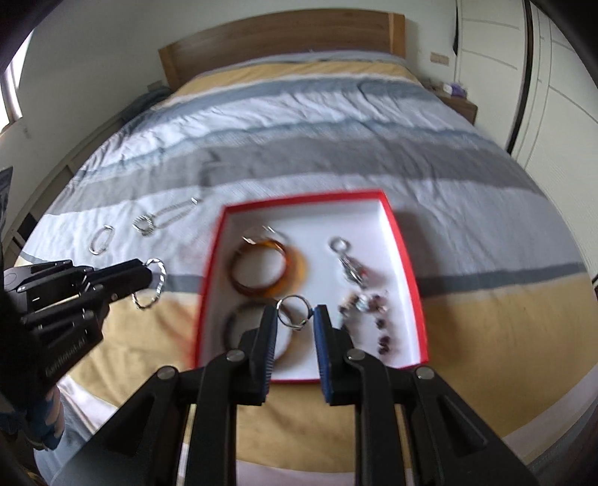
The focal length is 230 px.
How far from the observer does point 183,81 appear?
130.4 centimetres

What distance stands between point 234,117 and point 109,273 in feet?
2.133

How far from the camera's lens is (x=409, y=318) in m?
0.195

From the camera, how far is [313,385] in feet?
0.588

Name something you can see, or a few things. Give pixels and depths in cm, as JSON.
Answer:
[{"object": "red box", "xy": [407, 262], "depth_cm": 20.4}]

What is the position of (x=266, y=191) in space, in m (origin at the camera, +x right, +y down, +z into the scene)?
(-0.045, -0.093, 0.342)

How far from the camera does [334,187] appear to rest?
32.4 centimetres

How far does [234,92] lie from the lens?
2.869ft

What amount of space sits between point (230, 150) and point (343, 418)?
19.73 inches

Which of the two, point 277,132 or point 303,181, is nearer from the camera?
point 303,181

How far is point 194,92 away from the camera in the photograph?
3.385 feet

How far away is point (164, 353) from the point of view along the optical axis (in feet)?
0.664

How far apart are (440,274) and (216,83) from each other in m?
1.432

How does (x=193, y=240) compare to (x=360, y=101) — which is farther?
(x=360, y=101)

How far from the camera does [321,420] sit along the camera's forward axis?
0.520ft

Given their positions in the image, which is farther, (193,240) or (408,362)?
(193,240)

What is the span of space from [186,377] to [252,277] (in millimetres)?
188

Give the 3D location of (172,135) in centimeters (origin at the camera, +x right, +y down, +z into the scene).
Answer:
(-40.8, -38.5, 61.2)
